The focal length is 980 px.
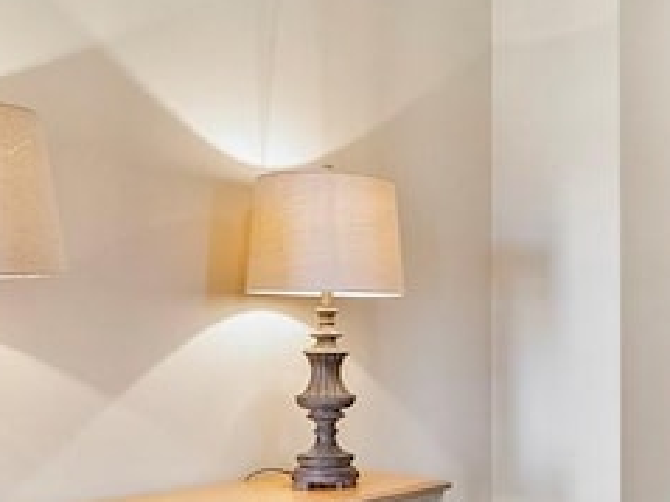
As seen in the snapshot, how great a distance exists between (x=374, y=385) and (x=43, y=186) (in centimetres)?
114

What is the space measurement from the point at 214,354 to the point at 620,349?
3.65 feet

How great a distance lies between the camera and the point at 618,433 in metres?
2.61

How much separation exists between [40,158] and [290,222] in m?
0.58

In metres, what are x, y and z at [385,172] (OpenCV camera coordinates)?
(0.14, -0.21, 2.66)

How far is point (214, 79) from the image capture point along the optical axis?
2.32 meters

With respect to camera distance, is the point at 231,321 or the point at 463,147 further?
the point at 463,147

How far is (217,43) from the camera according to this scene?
2329mm

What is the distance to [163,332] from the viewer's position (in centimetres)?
217

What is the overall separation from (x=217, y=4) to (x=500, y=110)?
990mm

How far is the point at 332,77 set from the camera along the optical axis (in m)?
2.56

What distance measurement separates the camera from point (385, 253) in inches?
85.2

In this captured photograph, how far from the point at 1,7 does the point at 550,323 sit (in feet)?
5.24

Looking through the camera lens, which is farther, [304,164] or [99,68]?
[304,164]

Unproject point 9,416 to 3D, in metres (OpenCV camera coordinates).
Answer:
(-0.58, 0.31, 1.93)

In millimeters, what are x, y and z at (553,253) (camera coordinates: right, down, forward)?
(637, 7, 2800)

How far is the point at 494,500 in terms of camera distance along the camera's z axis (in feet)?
9.45

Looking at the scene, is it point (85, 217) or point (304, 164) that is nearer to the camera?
point (85, 217)

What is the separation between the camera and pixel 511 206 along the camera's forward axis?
2.92 metres

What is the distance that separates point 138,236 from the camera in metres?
2.15

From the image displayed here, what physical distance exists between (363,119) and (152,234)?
2.33ft
